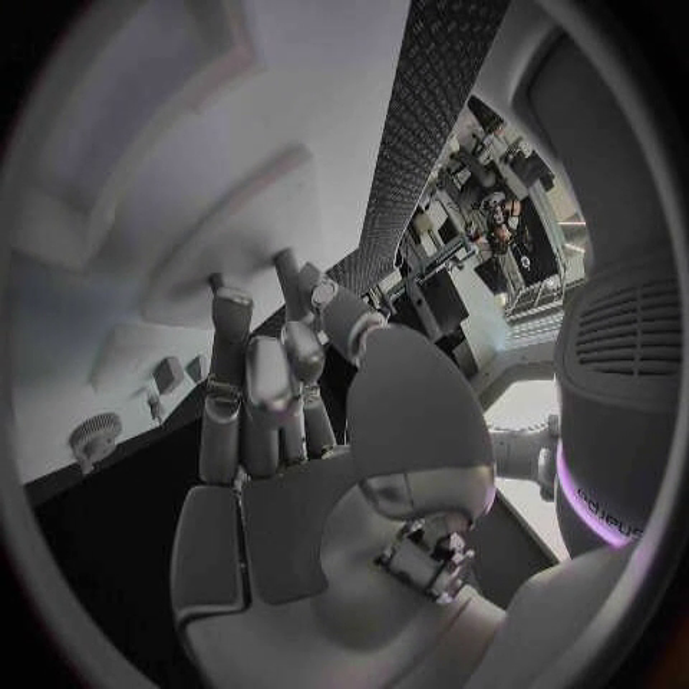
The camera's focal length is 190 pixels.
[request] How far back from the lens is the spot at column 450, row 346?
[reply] 3327 mm
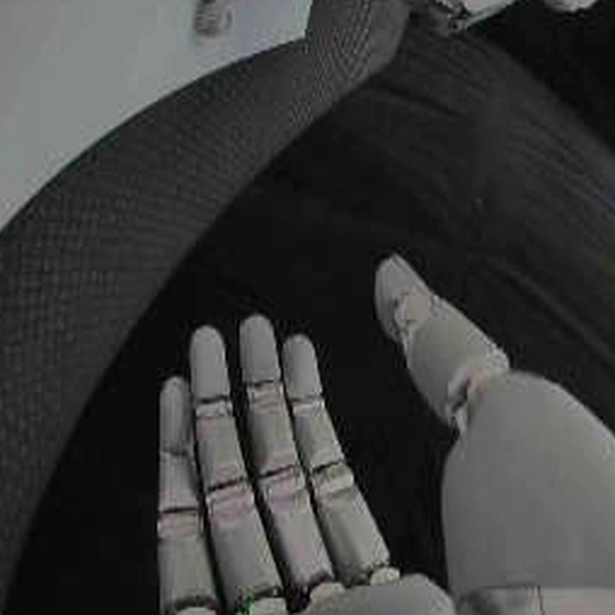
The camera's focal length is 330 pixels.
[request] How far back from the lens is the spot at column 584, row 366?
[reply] 768 mm
